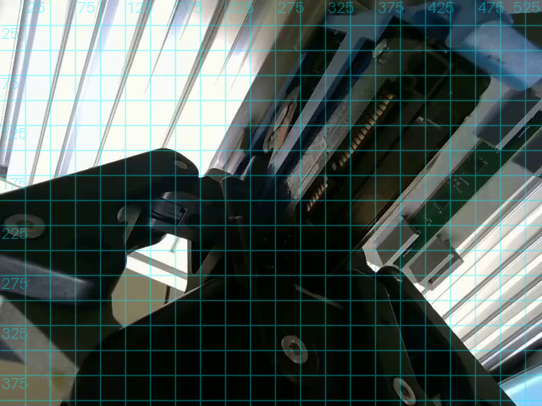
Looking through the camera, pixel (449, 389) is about 8.4 cm away.
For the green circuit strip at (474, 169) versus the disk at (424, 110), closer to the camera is the disk.
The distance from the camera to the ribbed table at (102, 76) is 21.9 cm.
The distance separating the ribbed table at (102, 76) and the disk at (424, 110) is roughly 21.1 cm.
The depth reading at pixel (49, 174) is 25.3 cm.
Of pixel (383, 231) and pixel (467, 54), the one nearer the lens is pixel (467, 54).
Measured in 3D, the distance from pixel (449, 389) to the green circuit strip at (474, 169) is 18.6 cm.
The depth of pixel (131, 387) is 5.4 cm.
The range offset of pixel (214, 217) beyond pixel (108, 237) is 3.4 cm.
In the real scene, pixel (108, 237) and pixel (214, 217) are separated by 3.9 cm, point to point.
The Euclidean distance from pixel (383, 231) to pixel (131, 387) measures 23.8 cm.
